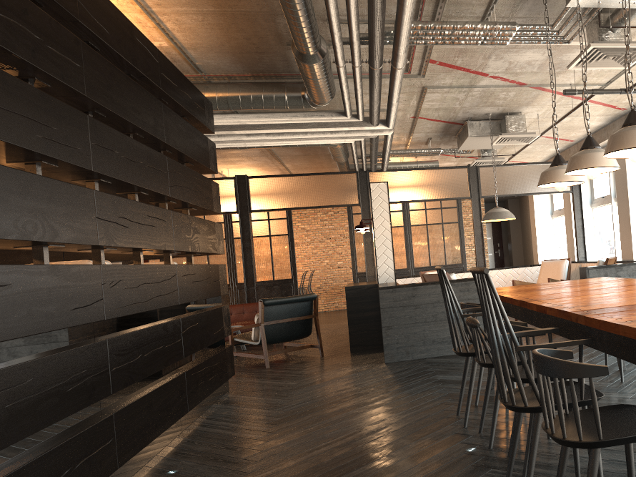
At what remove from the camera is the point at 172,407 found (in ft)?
14.6

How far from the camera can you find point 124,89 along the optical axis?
13.7ft

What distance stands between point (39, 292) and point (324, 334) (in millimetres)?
7451

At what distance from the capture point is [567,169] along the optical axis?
3518 mm

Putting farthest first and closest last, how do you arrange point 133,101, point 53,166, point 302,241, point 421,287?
1. point 302,241
2. point 421,287
3. point 133,101
4. point 53,166

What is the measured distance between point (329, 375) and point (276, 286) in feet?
18.8

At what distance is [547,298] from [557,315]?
0.64 metres

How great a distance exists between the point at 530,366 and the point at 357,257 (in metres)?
9.31

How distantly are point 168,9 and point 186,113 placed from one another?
0.83m

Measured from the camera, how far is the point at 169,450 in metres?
4.32

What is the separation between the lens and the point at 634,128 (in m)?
2.74

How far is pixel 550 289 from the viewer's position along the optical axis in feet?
12.9

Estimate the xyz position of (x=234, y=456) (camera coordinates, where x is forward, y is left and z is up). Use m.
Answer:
(3.90, 0.47, -1.31)

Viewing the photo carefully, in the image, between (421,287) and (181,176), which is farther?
(421,287)

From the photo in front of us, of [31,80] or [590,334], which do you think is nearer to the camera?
[590,334]

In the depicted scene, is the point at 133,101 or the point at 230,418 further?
the point at 230,418

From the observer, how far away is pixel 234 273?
39.3ft

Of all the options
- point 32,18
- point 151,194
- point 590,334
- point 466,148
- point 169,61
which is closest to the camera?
point 590,334

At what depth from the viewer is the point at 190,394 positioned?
485cm

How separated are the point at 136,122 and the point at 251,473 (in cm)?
228

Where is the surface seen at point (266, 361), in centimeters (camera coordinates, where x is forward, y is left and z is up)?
(732, 54, -140)

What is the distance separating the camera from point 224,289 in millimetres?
6173

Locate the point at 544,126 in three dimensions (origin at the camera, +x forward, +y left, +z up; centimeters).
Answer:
(924, -357, 186)
